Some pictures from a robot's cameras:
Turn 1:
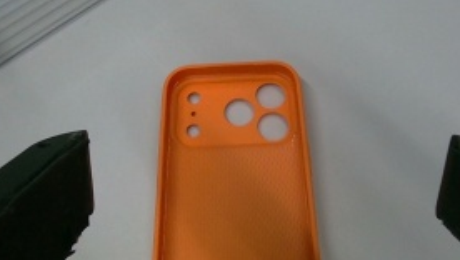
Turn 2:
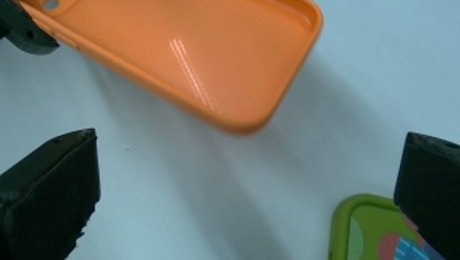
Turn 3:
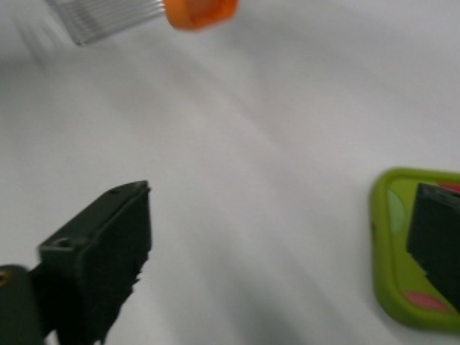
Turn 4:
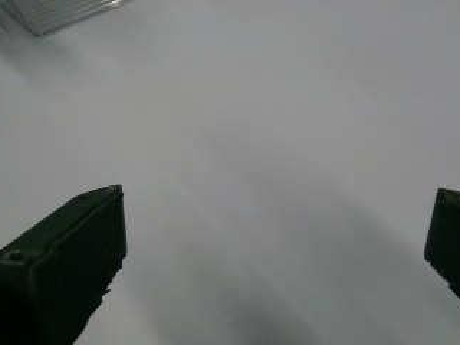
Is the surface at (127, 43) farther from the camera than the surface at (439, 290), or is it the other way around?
the surface at (127, 43)

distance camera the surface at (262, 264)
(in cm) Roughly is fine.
16cm

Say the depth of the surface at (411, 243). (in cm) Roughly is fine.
16cm

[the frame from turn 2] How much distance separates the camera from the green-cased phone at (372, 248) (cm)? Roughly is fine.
16cm

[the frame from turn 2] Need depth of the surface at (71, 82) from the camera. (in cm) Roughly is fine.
22cm

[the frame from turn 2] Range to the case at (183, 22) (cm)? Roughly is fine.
15cm

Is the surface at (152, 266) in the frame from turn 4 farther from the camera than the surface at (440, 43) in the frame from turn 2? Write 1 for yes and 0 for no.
0

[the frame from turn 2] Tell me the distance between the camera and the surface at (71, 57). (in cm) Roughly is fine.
23cm

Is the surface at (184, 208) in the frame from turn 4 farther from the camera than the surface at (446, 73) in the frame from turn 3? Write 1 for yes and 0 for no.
0

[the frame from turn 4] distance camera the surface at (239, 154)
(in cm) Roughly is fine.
20cm

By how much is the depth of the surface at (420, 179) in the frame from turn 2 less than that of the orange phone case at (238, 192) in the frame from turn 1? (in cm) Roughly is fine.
11cm

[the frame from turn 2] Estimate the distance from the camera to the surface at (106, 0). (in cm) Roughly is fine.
15cm

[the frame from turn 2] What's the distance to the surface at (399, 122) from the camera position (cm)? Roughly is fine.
20cm

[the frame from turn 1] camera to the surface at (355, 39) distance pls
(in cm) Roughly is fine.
22cm

